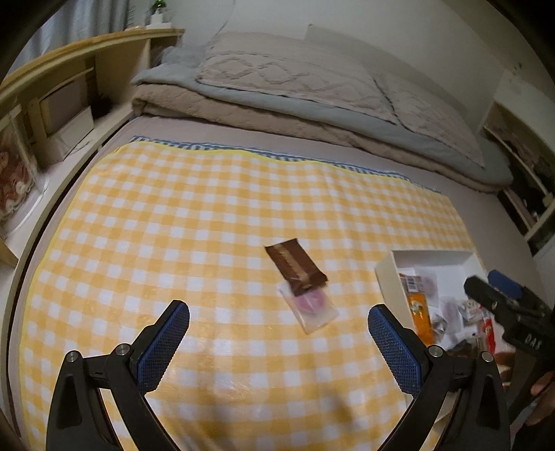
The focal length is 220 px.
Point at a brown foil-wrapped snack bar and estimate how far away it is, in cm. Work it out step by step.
Position in the image: (297, 268)
Opposite edges: (281, 274), (309, 256)
Size in pixels = √((309 - 281)² + (274 - 256)²) = 33 px
Real size ≈ 4.9 cm
Depth = focal length × real size / size in pixels = 220 × 4.9 / 33 = 32.7 cm
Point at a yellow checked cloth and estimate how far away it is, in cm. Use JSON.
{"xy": [160, 224], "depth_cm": 29.9}
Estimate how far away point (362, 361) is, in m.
0.250
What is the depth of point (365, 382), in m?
0.231
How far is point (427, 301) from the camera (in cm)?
32.3
